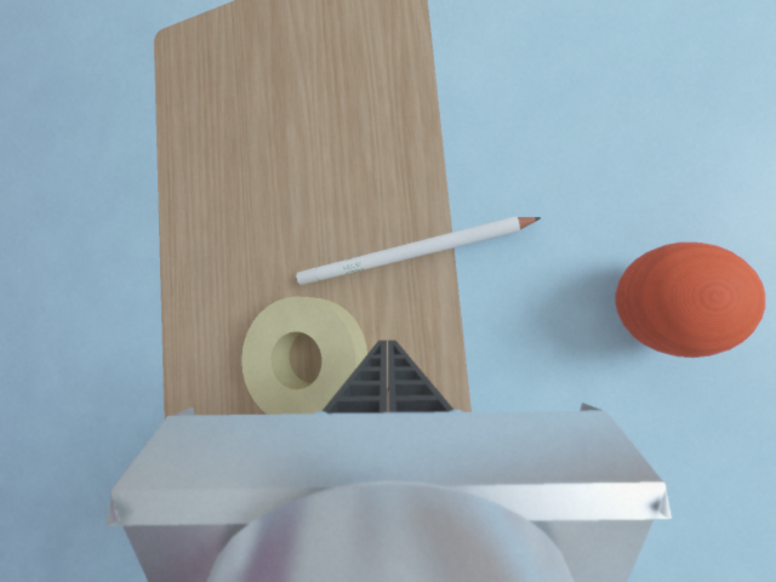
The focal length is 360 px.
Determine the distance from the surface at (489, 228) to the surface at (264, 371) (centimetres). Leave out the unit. 15
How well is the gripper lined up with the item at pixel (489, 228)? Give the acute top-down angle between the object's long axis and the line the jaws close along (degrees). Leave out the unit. 10
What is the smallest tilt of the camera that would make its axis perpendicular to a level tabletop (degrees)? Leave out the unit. 17
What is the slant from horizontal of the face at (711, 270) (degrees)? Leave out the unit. 23
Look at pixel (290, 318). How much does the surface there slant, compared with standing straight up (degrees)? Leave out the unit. 90
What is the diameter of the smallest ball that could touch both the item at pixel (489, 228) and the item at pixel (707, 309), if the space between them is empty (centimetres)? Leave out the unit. 5
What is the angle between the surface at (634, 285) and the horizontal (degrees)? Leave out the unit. 65
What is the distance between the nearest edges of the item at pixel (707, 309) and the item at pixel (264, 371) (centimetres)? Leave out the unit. 12
